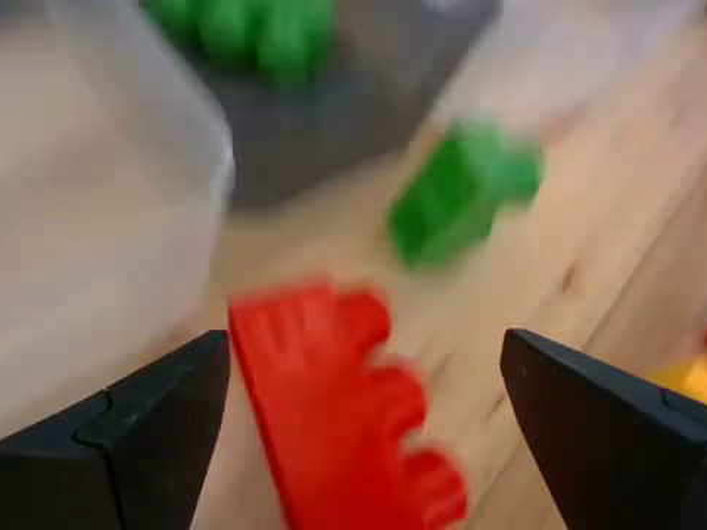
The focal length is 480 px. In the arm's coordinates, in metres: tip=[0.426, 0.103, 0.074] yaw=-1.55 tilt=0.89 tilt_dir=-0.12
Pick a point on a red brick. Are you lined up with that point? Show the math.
Red brick: pixel (342, 405)
Spot straight below the gripper: (334, 408)
Gap right in the picture ≈ 0.002 m
Gap up in the picture ≈ 0.001 m
Picture right, in the arm's axes = (cos(yaw), sin(yaw)) = (cos(-1.55), sin(-1.55)) = (0.021, -1.000)
Picture up, in the arm's axes = (-sin(yaw), cos(yaw)) = (1.000, 0.021)
Move = gap right · picture right + gap up · picture up = 0.002 · (0.021, -1.000) + 0.001 · (1.000, 0.021) = (0.001, -0.002) m
Goal = tip + move = (0.426, 0.103) + (0.001, -0.002) = (0.427, 0.101) m
Length of the move = √(0.001² + (-0.002)²) = 0.002 m
Lined up (within 0.02 m)? 0.002 < 0.02, so yes
